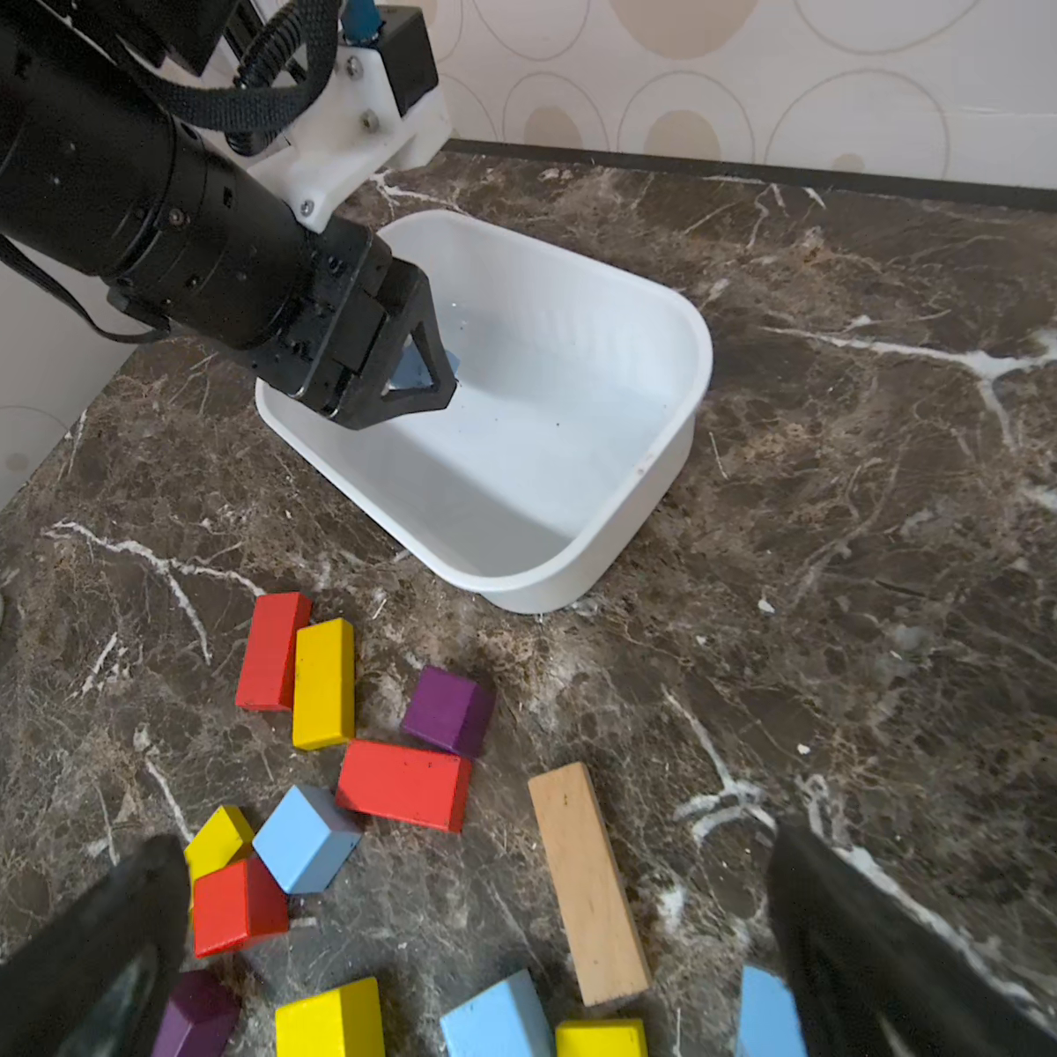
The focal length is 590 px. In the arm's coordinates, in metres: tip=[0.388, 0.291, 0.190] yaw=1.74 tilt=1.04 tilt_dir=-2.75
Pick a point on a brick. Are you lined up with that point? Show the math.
Brick: pixel (428, 363)
Spot straight below the gripper: (624, 888)
Gap right in the image ≈ -0.057 m
Gap up in the image ≈ 0.199 m
Image right, in the arm's axes = (cos(yaw), sin(yaw)) = (cos(1.74), sin(1.74)) = (-0.168, 0.986)
Image up, in the arm's axes = (-sin(yaw), cos(yaw)) = (-0.986, -0.168)
Move = gap right * image right + gap up * image up = -0.057 * (-0.168, 0.986) + 0.199 * (-0.986, -0.168) = (-0.187, -0.090) m
New position = tip + move = (0.388, 0.291) + (-0.187, -0.090) = (0.201, 0.201) m
Length of the move = sqrt((-0.187)^2 + (-0.090)^2) = 0.208 m
Lined up (within 0.02 m)? 0.208 >= 0.02, so no
